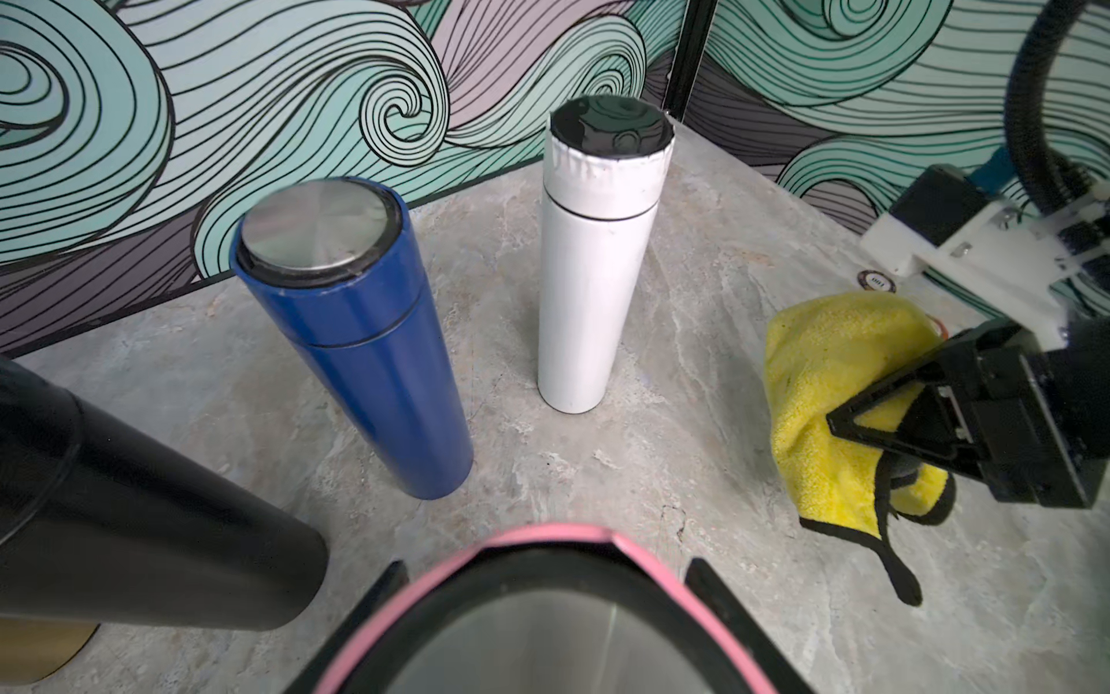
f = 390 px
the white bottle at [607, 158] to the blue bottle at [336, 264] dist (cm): 11.9
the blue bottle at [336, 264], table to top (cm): 22.6
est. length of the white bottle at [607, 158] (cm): 22.4
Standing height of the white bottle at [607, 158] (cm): 22.7
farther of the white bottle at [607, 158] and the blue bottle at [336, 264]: white bottle
